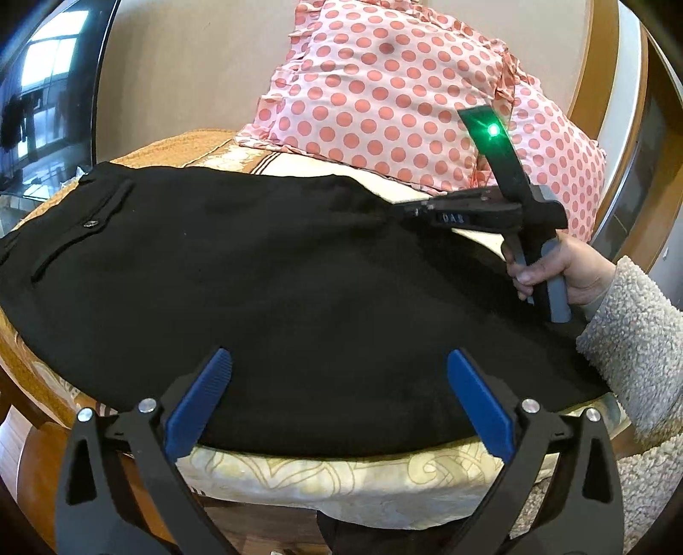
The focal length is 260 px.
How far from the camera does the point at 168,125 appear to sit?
493 mm

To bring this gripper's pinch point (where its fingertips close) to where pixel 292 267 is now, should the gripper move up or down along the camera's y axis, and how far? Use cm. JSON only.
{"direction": "up", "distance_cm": 4.2}

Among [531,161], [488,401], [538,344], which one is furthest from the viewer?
[531,161]

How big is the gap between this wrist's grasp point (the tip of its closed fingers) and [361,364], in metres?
0.014

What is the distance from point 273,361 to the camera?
114 mm

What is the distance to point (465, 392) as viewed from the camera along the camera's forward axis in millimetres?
89

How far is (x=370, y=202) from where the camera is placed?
0.858 feet

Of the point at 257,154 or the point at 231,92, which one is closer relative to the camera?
the point at 257,154

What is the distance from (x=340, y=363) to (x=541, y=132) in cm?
63.6

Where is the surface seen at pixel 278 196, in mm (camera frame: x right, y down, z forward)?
(-58, -77, 230)

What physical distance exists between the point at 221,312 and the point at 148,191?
14.2cm

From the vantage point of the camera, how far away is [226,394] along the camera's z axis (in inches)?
3.72

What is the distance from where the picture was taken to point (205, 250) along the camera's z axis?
152 mm

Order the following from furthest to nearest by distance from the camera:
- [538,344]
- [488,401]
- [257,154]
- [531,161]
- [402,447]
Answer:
[531,161], [257,154], [538,344], [402,447], [488,401]

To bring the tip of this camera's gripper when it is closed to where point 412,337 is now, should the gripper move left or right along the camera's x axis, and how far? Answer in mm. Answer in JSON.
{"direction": "right", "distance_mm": 44}

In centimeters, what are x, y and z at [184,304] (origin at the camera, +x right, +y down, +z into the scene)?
(-8.2, 1.3, 11.9)

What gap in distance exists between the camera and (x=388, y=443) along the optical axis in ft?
0.325

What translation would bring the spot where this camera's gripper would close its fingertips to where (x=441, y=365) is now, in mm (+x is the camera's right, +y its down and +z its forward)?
(60, 16, 12)

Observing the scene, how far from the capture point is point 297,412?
0.324 ft

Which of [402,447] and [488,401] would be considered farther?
[402,447]

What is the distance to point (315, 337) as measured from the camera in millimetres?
132

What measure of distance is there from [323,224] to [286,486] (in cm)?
17.6

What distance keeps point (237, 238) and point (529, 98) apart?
667mm

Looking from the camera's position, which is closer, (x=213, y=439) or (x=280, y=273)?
(x=213, y=439)

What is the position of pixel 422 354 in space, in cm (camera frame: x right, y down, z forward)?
(4.8, 4.4, 14.5)

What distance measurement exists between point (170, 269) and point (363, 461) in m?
0.145

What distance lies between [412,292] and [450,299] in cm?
3.5
